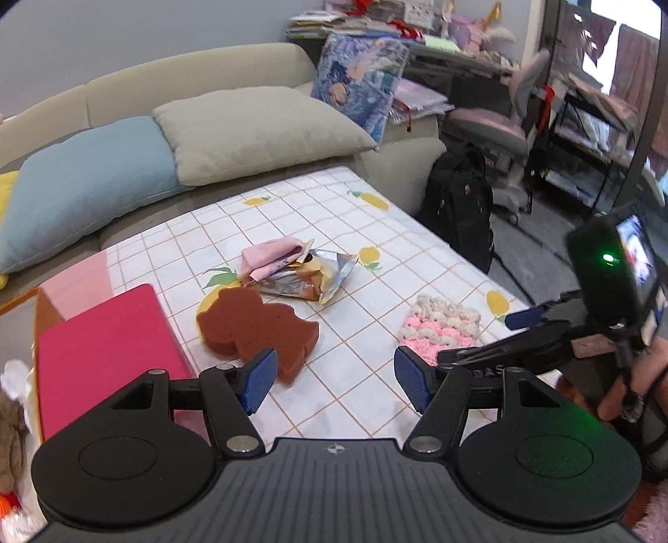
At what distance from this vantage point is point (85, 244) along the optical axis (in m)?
0.45

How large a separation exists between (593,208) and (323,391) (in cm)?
196.9

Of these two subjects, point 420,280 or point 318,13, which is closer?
point 420,280

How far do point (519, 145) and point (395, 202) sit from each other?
0.79m

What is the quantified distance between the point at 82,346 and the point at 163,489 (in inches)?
7.57

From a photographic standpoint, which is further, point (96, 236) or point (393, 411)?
point (96, 236)

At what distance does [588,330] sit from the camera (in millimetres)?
132

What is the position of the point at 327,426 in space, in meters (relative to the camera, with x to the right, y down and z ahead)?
(-0.008, 0.134, 0.260)

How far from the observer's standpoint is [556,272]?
1.10m

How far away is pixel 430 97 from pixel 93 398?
3.596 feet

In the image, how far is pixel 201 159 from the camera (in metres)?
0.49

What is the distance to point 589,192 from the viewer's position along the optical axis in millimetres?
1419

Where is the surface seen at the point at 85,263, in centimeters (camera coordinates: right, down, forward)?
(-41.4, -2.6, 38.9)

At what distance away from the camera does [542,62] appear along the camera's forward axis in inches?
33.61

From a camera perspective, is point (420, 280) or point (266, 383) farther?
point (420, 280)

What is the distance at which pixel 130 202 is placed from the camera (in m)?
0.46

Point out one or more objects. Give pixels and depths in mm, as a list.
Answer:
- crumpled silver snack bag (313, 277): 351 mm
- pink-and-cream knitted pouch (438, 328): 311 mm
- lemon-print tablecloth (334, 225): 486 mm
- black backpack (459, 209): 825 mm
- folded pink cloth (273, 257): 353 mm
- red box (100, 355): 161 mm

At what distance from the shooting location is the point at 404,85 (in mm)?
897
